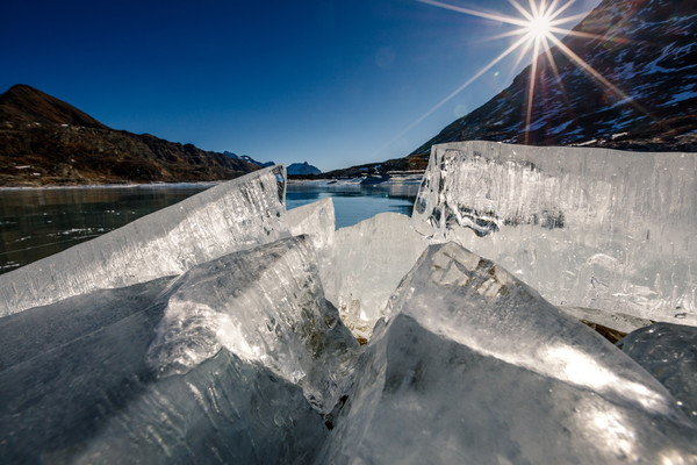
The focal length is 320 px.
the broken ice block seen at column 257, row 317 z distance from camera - 40.5 cm.
